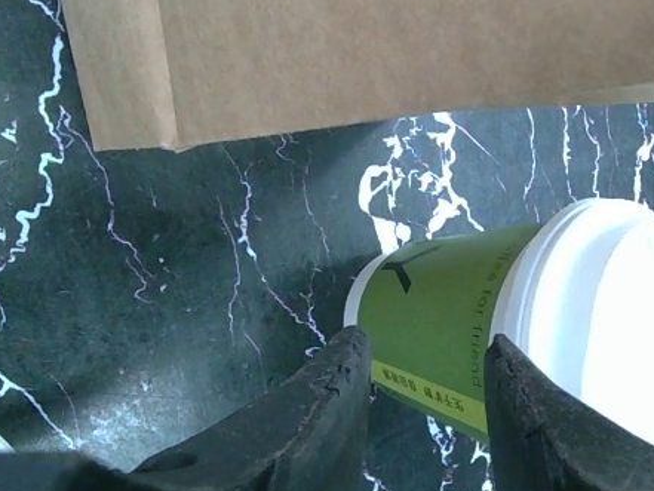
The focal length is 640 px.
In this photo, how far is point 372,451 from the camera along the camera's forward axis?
266 mm

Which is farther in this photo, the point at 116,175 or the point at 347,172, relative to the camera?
the point at 347,172

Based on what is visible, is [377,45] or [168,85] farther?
[168,85]

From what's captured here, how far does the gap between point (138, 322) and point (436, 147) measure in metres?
0.143

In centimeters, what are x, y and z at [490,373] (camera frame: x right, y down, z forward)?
(3.4, 2.7, 13.0)

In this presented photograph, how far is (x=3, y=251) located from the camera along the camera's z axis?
0.202 meters

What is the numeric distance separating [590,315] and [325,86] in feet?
0.304

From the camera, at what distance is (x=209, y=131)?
0.142m

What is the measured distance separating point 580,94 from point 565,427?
4.6 cm

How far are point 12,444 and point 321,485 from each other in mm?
148

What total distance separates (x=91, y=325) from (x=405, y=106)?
0.529 feet

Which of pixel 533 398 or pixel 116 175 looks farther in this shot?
pixel 116 175

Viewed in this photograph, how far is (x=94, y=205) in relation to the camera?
0.703ft

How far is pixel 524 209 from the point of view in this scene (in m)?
0.310

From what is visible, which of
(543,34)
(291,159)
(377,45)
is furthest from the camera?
(291,159)

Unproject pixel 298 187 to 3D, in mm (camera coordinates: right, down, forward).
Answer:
(-10, -22, 249)

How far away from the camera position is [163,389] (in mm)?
225

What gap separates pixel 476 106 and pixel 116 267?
16.9 centimetres

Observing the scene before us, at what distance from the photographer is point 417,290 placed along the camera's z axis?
0.209 m

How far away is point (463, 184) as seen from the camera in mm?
290

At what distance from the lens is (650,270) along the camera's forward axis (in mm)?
162

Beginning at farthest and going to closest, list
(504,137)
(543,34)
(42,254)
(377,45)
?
(504,137) > (42,254) > (377,45) > (543,34)

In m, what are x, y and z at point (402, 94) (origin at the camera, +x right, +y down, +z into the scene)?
(0.010, -0.019, 0.082)
